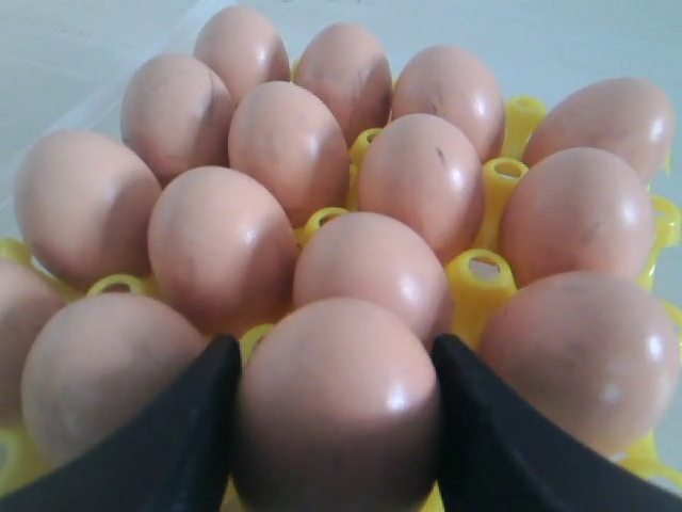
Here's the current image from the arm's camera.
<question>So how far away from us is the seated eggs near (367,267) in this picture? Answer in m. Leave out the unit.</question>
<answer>0.119</answer>
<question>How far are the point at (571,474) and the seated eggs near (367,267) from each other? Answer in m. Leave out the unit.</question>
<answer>0.060</answer>
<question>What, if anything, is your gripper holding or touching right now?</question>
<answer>A brown egg</answer>
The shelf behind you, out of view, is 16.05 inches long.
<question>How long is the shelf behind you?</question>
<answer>16.05 inches</answer>
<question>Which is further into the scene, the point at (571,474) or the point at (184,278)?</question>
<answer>point at (184,278)</answer>
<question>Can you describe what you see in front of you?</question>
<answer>Many brown eggs sit in rows in a yellow plastic holder on a pale surface. In the foreground, one egg is between two dark gripper fingers. A few of the eggs have small dark marks on their shells.</answer>
